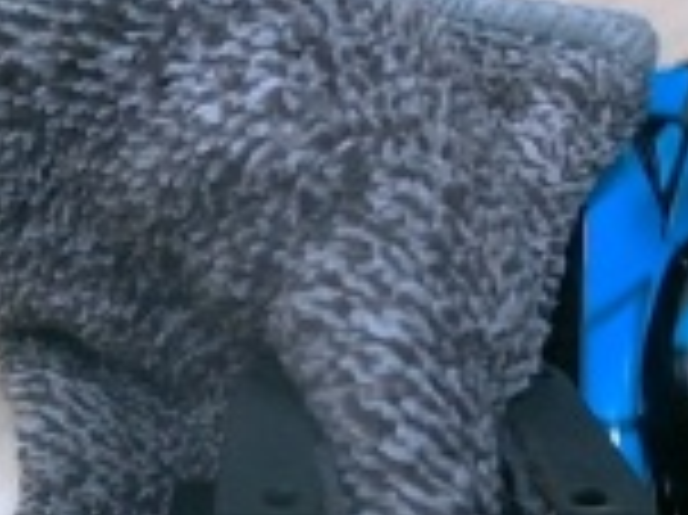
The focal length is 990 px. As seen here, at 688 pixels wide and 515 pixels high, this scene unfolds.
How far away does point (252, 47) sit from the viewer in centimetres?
8.7

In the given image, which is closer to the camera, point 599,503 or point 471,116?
point 599,503

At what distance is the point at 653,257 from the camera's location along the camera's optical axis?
0.120 m

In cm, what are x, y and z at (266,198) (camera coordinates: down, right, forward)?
(-0.5, -0.7, 8.6)

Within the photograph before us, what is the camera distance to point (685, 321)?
117mm

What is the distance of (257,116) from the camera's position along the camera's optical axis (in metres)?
0.086

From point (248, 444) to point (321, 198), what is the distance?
22 mm

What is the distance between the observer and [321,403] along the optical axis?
8.1 cm

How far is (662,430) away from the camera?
107 millimetres

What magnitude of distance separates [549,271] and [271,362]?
1.27 inches

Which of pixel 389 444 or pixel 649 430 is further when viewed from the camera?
pixel 649 430

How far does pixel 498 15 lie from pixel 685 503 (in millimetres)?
54

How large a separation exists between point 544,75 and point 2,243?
5.7 centimetres

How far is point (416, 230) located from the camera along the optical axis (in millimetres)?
85

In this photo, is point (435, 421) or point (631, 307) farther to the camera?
point (631, 307)

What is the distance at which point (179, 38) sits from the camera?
0.287ft

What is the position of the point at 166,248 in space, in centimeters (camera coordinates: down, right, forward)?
(-0.1, -1.6, 9.0)

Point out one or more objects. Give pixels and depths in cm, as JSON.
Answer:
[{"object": "grey knitted cloth", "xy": [216, 166], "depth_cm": 8.6}]
